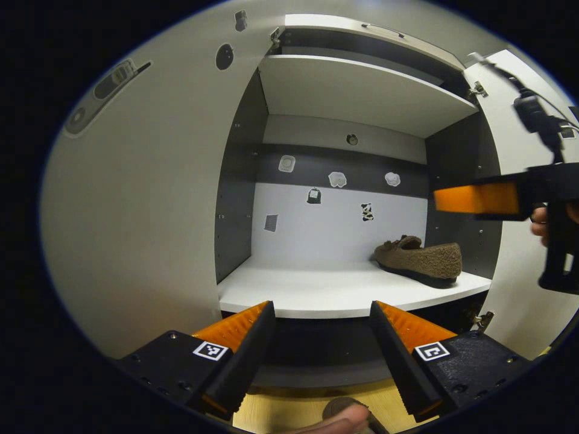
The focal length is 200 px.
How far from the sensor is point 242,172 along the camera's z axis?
0.339 m

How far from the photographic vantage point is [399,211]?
17.95 inches

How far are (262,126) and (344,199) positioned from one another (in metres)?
0.293

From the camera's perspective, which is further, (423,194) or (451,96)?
(423,194)

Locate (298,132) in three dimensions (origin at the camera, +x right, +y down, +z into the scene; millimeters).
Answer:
(16, -247, 457)

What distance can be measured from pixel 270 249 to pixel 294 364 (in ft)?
1.039

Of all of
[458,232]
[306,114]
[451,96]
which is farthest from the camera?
[306,114]

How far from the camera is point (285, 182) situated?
1.523ft

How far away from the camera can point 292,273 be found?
1.148ft

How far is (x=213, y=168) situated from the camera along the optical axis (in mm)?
183

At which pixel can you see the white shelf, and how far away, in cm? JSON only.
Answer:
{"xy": [324, 292], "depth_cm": 26.2}

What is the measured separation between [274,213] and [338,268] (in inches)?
8.39

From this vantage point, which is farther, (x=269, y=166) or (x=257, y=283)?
(x=269, y=166)

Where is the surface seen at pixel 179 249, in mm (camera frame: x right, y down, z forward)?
(-91, 29, 138)

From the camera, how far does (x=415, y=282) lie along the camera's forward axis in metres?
0.277

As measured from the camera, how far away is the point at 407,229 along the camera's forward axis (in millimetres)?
458

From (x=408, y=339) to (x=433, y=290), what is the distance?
22.6 cm

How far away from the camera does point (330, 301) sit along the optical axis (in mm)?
231
